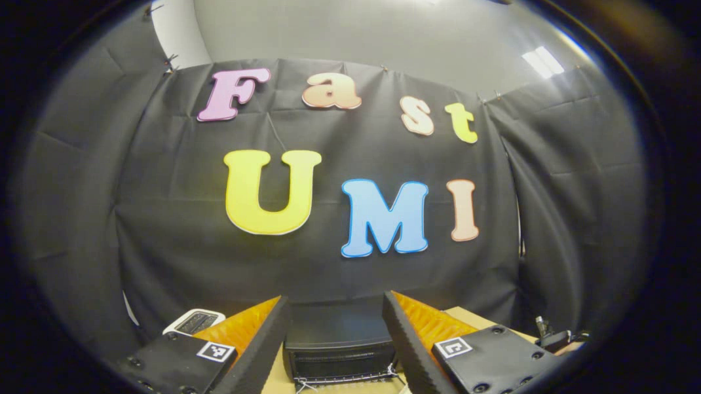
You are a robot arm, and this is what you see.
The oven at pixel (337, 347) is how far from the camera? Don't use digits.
thirty-four centimetres
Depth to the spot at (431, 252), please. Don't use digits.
eighty-one centimetres
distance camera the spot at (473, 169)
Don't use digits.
ninety-five centimetres
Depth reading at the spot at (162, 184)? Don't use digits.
fifty-six centimetres
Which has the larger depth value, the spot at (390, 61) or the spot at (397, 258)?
the spot at (390, 61)
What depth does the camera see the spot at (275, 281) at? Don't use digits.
sixty-four centimetres
